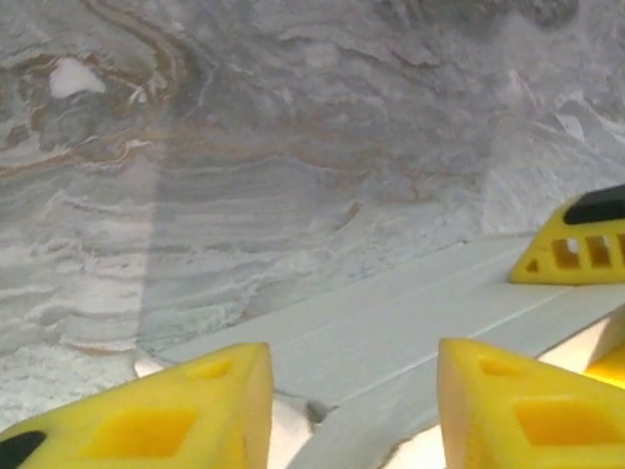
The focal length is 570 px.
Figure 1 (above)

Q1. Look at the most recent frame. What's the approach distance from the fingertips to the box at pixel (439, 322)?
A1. about 3 in

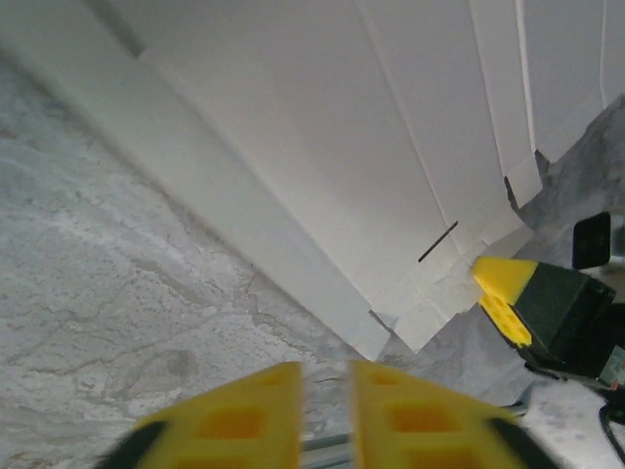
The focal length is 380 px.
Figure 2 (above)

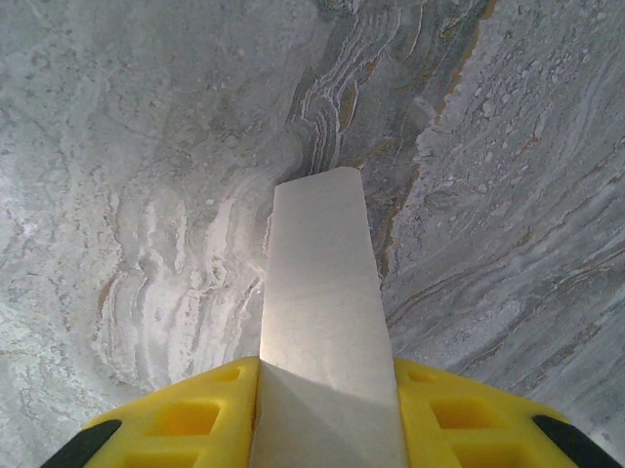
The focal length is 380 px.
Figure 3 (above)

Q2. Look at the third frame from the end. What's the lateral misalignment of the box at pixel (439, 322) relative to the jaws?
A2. 1 in right

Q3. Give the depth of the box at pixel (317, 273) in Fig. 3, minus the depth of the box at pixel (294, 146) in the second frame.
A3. -3 in

